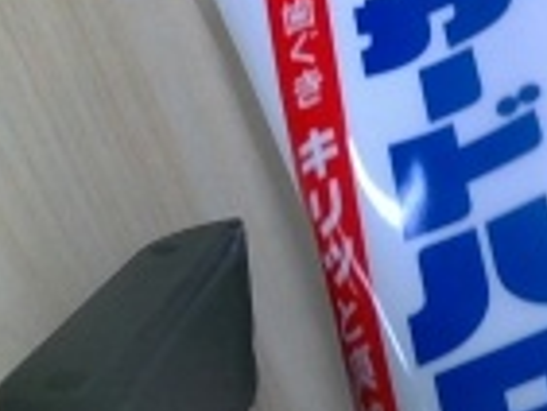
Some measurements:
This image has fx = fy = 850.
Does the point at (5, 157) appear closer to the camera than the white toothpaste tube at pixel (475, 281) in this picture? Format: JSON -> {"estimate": false}
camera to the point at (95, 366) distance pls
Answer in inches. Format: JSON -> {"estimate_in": 2.8}
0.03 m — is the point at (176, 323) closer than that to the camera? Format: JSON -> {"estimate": false}
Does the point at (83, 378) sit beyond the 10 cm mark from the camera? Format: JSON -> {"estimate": false}
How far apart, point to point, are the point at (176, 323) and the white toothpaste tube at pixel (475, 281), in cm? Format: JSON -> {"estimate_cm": 3.0}
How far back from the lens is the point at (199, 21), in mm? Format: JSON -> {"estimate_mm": 141}
